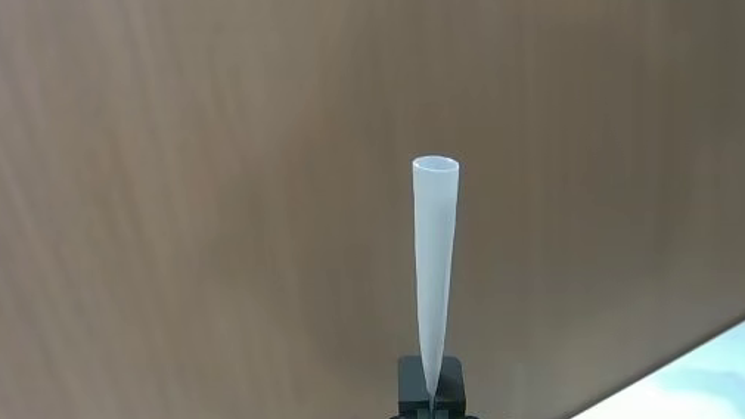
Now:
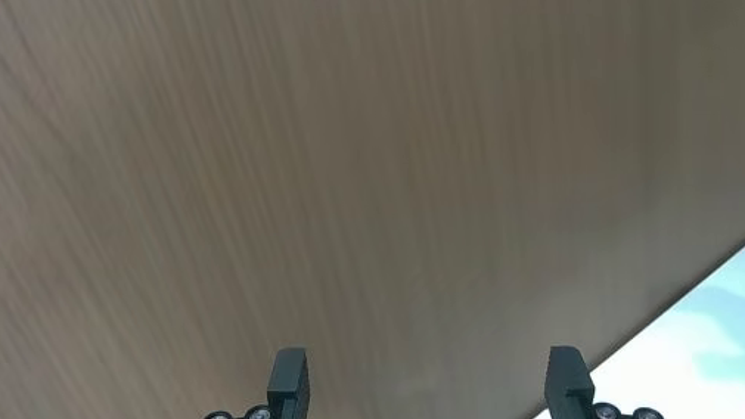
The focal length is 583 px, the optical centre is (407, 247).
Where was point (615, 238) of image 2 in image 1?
[627, 295]
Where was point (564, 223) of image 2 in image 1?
[584, 277]
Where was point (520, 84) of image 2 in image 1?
[560, 164]
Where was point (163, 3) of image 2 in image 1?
[322, 89]
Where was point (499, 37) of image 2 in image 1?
[548, 128]
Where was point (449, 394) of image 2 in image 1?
[475, 401]
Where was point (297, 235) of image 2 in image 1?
[381, 256]
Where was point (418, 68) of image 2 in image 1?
[484, 146]
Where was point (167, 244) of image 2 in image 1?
[295, 249]
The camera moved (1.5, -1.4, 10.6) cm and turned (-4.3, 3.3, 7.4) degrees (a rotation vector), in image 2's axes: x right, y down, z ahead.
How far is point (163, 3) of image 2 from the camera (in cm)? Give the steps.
Match in image 1: (322, 89)
Lens distortion: small
Corrected for the turn = (322, 89) rotated by (4.3, -3.3, -7.4) degrees = (262, 54)
Parallax in x = 262 - 163 = 99 px
Pixels from centre = 262 - 407 = -145 px
Depth = (focal length × move right - pixels from centre × move ahead) / parallax = (583 × 1.5 - (-145) × 10.6) / 99 = (874.5 - (-1537)) / 99 = 2411.5 / 99 = 24.4 cm
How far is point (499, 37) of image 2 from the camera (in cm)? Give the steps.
Match in image 1: (548, 128)
Lens distortion: small
Corrected for the turn = (548, 128) rotated by (4.3, -3.3, -7.4) degrees = (496, 68)
Parallax in y = 68 - 37 = 31 px
Pixels from centre = 68 - 247 = -179 px
Depth = (focal length × move down - pixels from centre × move ahead) / parallax = (583 × (-1.4) - (-179) × 10.6) / 31 = (-816.2 - (-1897.4)) / 31 = 1081.2 / 31 = 34.9 cm
